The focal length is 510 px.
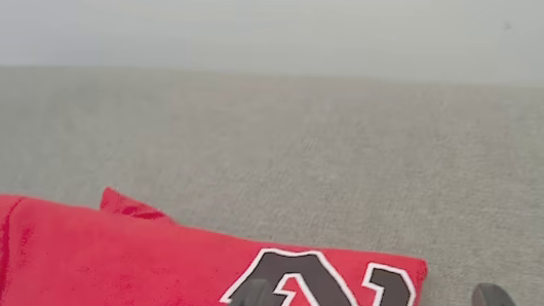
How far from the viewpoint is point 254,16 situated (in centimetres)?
70.7

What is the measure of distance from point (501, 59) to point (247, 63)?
347 mm

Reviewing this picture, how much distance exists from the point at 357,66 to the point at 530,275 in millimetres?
469

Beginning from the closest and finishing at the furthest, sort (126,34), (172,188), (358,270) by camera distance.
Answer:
(358,270) < (172,188) < (126,34)

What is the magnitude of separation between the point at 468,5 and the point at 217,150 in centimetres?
36.7

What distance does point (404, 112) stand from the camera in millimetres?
387

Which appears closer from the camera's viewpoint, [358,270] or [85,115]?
[358,270]

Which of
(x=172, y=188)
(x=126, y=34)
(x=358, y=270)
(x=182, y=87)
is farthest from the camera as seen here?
(x=126, y=34)

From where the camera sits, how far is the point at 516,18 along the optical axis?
56.4cm

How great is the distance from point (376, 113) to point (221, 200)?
139 millimetres

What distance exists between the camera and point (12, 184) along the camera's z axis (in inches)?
16.05

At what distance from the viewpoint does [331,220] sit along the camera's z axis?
305mm

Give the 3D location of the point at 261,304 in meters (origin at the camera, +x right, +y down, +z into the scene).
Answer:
(-0.002, 0.030, 0.101)

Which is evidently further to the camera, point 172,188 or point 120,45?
point 120,45

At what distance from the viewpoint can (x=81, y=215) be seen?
0.934ft

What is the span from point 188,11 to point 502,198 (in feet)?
1.824

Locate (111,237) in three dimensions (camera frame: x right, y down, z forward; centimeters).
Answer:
(-7.8, 4.3, 26.8)

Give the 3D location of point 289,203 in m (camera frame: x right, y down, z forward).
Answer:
(0.011, 0.032, 0.324)

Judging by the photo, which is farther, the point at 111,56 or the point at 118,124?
the point at 111,56

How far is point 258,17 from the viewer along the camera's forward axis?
704 mm

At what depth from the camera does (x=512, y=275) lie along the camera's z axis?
0.816 ft

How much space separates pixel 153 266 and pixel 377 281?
10.6 centimetres

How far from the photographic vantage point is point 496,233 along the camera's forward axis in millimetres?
272
